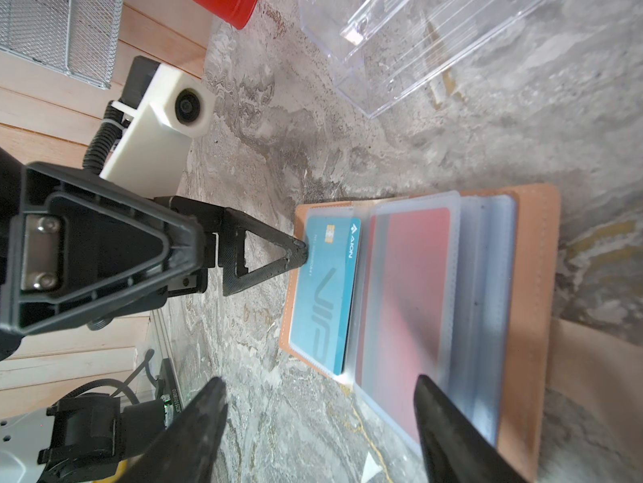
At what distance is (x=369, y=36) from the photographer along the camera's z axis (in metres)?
0.178

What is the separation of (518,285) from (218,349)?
310 millimetres

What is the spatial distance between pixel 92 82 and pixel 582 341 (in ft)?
1.929

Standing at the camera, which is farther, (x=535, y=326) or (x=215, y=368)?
(x=215, y=368)

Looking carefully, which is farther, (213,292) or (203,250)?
(213,292)

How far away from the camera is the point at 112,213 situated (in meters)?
0.107

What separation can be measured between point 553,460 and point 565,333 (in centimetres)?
4.0

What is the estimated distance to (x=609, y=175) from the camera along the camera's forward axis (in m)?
0.089

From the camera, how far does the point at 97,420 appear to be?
33.5 centimetres

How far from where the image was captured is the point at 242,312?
0.922ft

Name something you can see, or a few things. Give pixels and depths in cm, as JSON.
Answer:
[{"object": "red card", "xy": [409, 292], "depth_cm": 12.4}, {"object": "light blue card", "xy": [325, 288], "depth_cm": 17.4}, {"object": "card holder", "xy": [536, 250], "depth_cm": 9.7}]

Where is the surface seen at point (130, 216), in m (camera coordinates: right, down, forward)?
(-0.077, -0.009, 0.108)

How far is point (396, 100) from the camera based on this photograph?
0.157m

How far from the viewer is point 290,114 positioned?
0.247 m

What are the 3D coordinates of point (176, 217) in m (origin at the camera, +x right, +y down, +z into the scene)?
(-0.056, -0.009, 0.103)

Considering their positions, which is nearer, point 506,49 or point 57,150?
point 506,49

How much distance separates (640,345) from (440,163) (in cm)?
9.1

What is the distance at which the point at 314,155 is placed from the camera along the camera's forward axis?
8.39 inches
